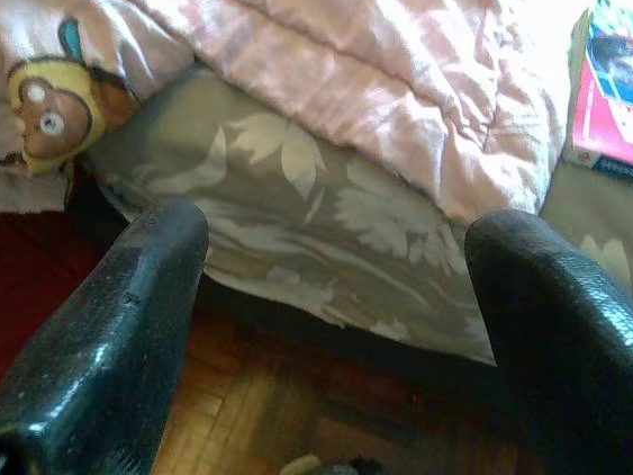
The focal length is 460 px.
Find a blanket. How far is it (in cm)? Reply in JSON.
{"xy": [404, 46], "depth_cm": 25.6}
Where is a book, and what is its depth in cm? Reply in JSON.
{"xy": [615, 59], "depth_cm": 28.0}
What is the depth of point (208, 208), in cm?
33.4
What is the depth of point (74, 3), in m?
0.259
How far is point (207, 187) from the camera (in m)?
0.316
